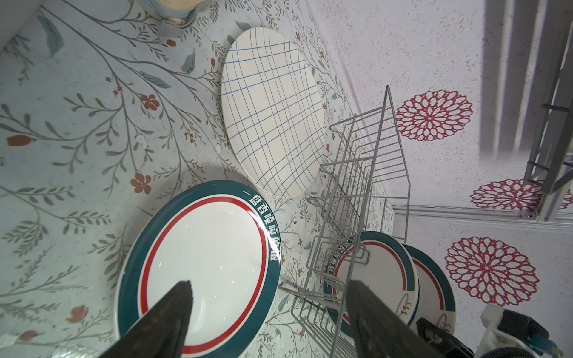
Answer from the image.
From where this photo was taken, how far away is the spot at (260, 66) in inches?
Close to 12.0 inches.

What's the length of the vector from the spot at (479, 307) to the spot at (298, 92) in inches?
Looks like 33.6 inches.

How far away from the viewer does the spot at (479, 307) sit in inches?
Depth: 25.0 inches.

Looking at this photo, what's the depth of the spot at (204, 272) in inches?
Depth: 9.0 inches.

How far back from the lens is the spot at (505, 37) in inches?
Approximately 15.0 inches.

